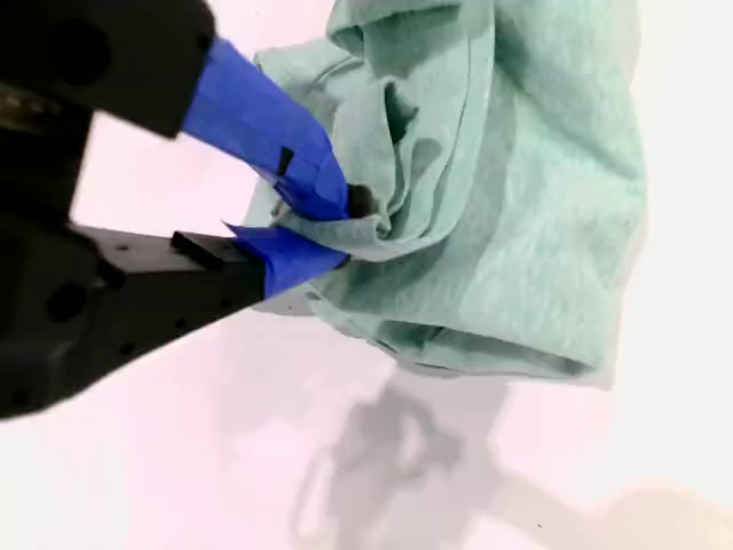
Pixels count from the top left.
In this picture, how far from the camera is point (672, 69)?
12.0 cm.
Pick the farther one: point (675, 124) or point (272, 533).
Point (272, 533).
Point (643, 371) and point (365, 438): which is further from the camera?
Point (365, 438).
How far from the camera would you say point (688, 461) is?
10.3 cm.
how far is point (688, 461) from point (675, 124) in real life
8.6 cm.
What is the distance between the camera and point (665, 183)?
11.9 cm.
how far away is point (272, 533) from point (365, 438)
6.2 cm.
